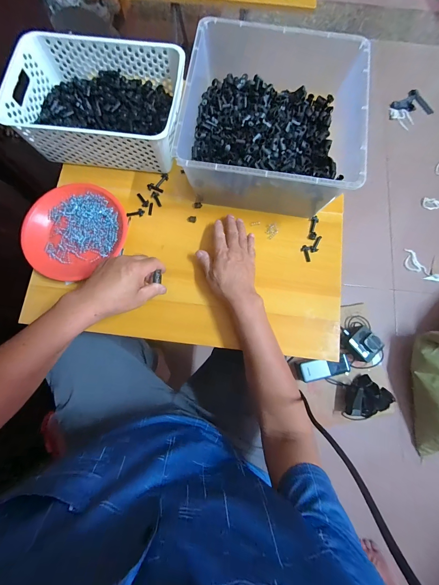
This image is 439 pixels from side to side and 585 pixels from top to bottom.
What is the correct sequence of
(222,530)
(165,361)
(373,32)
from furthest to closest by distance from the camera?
(373,32), (165,361), (222,530)

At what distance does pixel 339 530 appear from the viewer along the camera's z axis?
9.94 inches

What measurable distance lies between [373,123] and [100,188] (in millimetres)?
1239

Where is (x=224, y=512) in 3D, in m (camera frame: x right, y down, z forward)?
(0.005, 0.238, 0.276)

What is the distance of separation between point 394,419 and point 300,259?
85.9cm

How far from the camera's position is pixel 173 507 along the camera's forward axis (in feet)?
0.893

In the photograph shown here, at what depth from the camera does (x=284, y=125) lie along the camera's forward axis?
48.3 cm

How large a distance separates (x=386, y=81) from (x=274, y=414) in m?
1.538

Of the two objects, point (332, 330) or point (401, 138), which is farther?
point (401, 138)

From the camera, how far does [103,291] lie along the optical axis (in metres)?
0.359

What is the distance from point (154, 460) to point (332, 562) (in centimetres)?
21.6

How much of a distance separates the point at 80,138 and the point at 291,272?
46.0 centimetres

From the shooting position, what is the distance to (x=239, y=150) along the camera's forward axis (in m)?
0.455

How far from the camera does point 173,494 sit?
0.288 metres

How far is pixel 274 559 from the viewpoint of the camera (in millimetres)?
230

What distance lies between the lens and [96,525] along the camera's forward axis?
0.236 m

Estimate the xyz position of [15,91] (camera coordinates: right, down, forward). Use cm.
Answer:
(-37.4, -36.9, 46.9)

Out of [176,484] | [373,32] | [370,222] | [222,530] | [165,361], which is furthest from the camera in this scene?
[373,32]

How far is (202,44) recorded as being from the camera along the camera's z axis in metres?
0.441

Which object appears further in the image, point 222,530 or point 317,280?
point 317,280

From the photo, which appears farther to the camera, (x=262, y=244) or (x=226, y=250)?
(x=262, y=244)

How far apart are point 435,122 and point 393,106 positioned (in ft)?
0.629

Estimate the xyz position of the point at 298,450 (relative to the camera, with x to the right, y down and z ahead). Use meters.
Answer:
(0.108, 0.215, 0.347)
